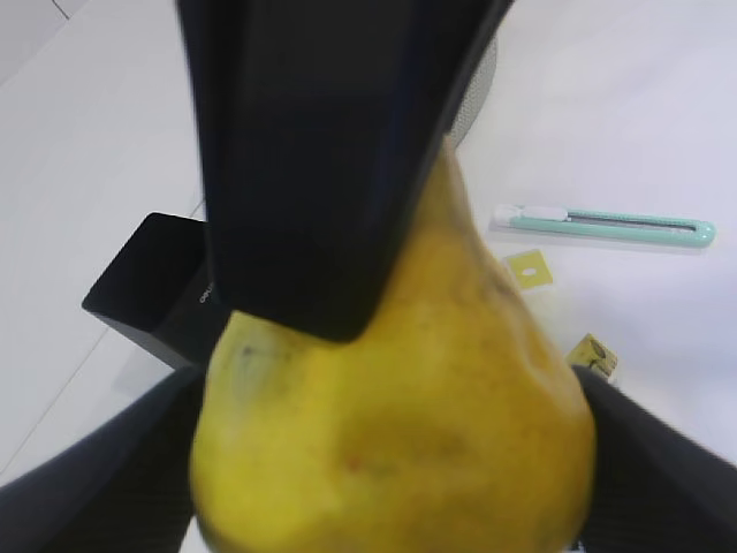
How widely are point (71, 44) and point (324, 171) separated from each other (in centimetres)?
98.6

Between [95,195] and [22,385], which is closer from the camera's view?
[22,385]

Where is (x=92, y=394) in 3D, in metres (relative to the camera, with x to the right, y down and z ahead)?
(-0.214, 0.106, 0.442)

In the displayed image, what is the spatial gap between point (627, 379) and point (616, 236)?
92mm

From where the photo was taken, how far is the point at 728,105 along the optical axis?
374 millimetres

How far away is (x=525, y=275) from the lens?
33.8cm

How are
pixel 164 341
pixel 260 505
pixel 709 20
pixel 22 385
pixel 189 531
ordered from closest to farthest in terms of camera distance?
pixel 260 505 < pixel 164 341 < pixel 189 531 < pixel 709 20 < pixel 22 385

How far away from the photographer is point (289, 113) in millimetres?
64

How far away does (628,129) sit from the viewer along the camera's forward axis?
0.393 m

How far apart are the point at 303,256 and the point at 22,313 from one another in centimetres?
56.0

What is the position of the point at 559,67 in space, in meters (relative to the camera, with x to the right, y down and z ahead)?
(0.151, -0.152, 0.454)

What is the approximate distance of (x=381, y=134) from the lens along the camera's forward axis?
0.209 feet

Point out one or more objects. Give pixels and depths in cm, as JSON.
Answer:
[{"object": "pen holder", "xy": [156, 289], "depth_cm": 33.0}, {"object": "pear", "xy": [392, 438], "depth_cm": 7.4}]

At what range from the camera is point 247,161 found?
6.8cm

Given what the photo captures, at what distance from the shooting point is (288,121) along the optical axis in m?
0.064

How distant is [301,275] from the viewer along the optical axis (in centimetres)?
7.4

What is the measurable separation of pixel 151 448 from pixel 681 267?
1.030 ft

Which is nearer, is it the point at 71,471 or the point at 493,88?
the point at 71,471
